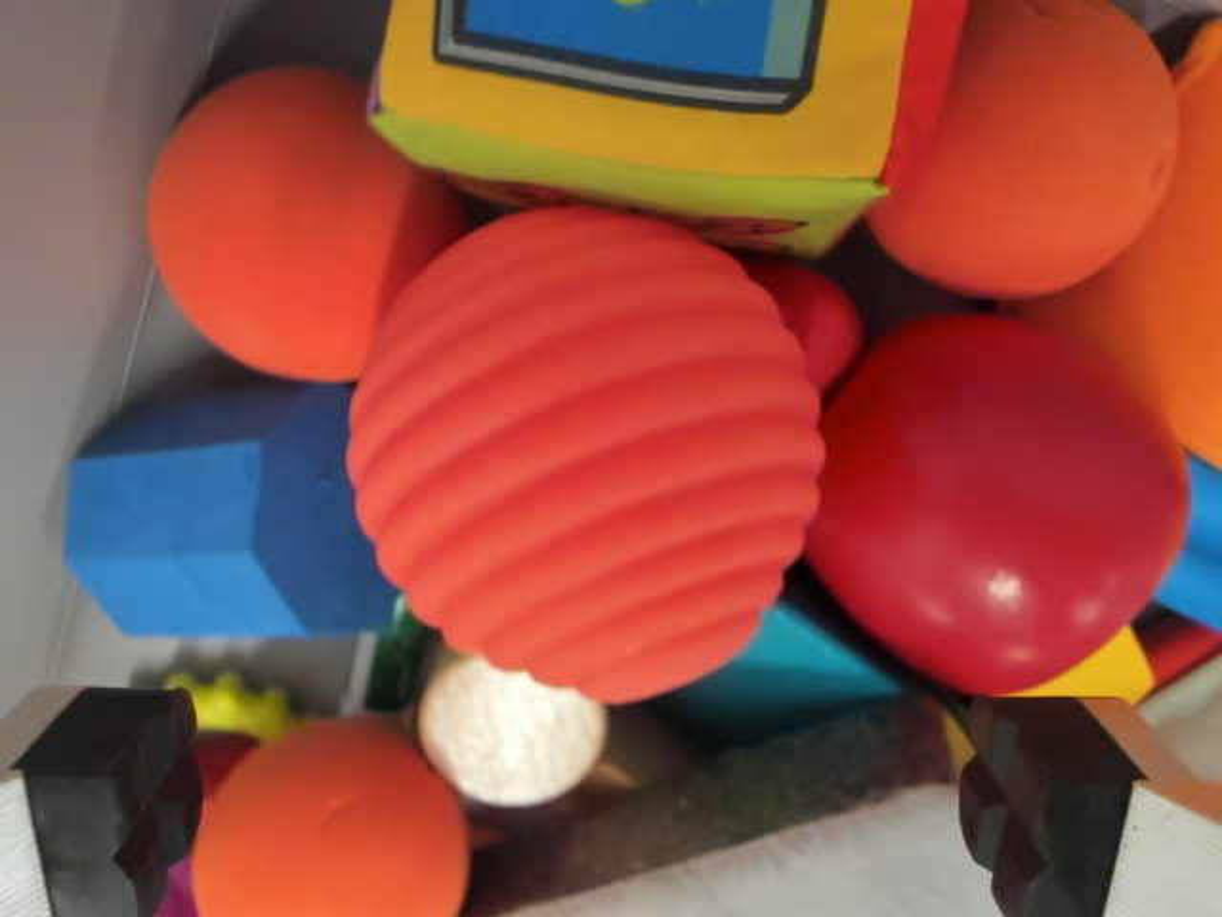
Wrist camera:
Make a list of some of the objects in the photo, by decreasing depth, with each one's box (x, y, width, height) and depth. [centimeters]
1. yellow-green gear toy: [166, 672, 134, 69]; 25.0 cm
2. teal block: [655, 583, 252, 162]; 20.7 cm
3. orange ball: [1020, 21, 202, 445]; 20.5 cm
4. orange ball: [193, 720, 275, 197]; 19.9 cm
5. blue hexagonal block: [65, 384, 330, 252]; 18.1 cm
6. shiny red ball: [808, 315, 380, 378]; 17.9 cm
7. orange ball: [869, 0, 309, 298]; 17.2 cm
8. orange ball: [147, 67, 317, 313]; 17.1 cm
9. red ridged ball: [349, 208, 474, 495]; 13.0 cm

